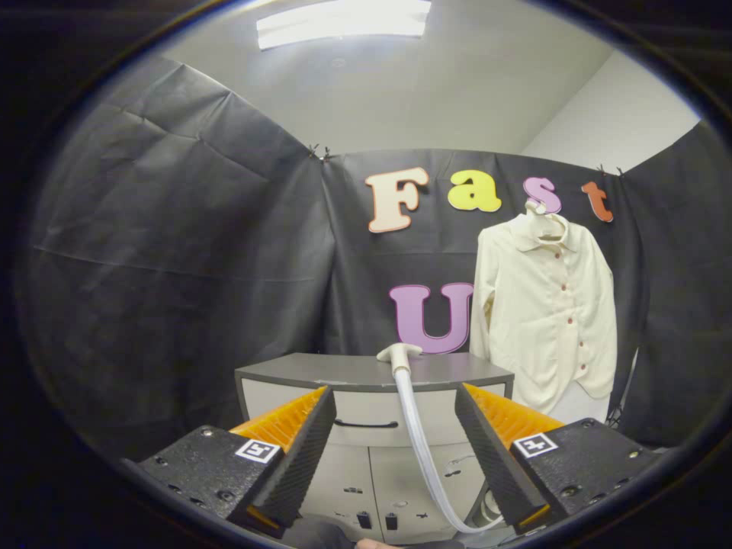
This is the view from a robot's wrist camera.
Given the grey cabinet at pixel (x=363, y=439) and the surface at (x=571, y=181), return the one closer to the camera. Tell me briefly. The closer one is the grey cabinet at pixel (x=363, y=439).
I'd like the distance from the camera to the cream shirt at pixel (x=546, y=313). Tell me briefly. Somewhere near 48.3 cm.
is the surface at (x=541, y=131) nearer to camera compared to the surface at (x=446, y=232)
Yes or no? no
Work out how far the grey cabinet at pixel (x=363, y=439) is from the cream shirt at pixel (x=546, y=313). Tell me briefly. That's roughly 51.9 cm.
Camera distance of the surface at (x=563, y=319)? Tell me briefly. 46.8 cm.
Please estimate how far the surface at (x=237, y=238) lies from the surface at (x=446, y=232). Tell me briefly. roughly 74.6 cm
Let me know the depth of the surface at (x=237, y=238). Tell me briefly. Close to 64.6 cm.
